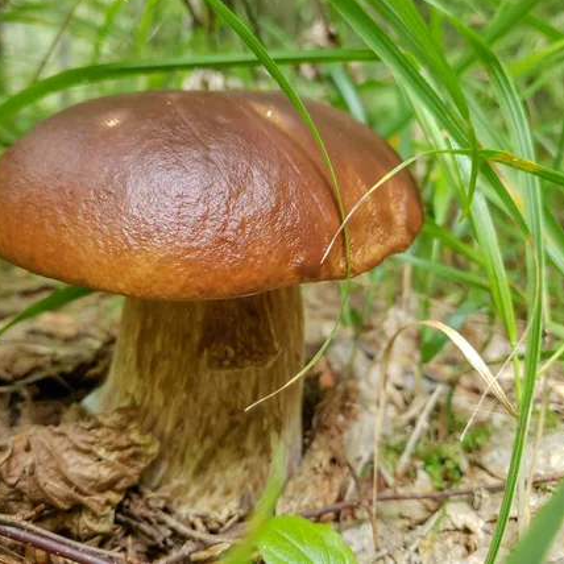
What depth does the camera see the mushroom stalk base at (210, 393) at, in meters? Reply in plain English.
Seen from the camera, the mushroom stalk base at (210, 393) lies at a depth of 0.232 m.
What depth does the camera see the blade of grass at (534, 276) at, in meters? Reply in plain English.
Seen from the camera, the blade of grass at (534, 276) lies at a depth of 0.203 m.
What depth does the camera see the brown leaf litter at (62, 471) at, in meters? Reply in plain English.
Seen from the camera, the brown leaf litter at (62, 471) lies at a depth of 0.215 m.
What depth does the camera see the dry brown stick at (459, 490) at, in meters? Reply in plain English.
Seen from the camera, the dry brown stick at (459, 490) lies at a depth of 0.221 m.
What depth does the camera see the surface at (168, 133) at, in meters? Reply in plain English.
Seen from the camera, the surface at (168, 133) lies at a depth of 0.189 m.
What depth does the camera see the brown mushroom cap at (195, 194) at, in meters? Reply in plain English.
Seen from the camera, the brown mushroom cap at (195, 194) lies at a depth of 0.179 m.
